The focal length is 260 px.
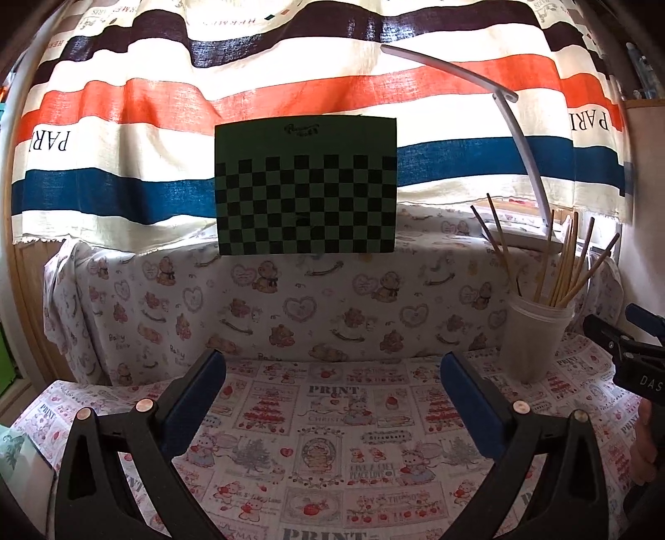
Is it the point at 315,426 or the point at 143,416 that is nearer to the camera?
the point at 143,416

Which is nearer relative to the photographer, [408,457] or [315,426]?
[408,457]

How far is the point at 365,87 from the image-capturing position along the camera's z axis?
0.325 meters

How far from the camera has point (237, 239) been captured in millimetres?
234

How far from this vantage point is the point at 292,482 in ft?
0.475

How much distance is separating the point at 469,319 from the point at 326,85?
375 millimetres

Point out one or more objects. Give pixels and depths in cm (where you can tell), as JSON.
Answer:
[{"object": "striped curtain", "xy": [125, 104]}, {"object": "green checkered box", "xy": [306, 187], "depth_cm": 21.9}]

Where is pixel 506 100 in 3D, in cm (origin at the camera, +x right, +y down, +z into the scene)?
(27.5, -27.6, 25.3)

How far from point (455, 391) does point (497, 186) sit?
39.5 centimetres

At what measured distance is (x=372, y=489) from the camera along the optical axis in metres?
0.138

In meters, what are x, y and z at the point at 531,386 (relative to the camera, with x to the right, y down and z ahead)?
(0.243, 0.133, 0.217)

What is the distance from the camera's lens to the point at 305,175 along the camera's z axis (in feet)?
0.707

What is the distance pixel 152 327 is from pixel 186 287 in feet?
0.318

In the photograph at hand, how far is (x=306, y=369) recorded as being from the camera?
28.8cm

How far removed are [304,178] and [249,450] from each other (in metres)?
0.243

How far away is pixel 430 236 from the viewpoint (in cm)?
33.3

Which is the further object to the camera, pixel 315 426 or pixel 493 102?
pixel 493 102

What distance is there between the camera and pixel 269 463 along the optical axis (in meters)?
0.161
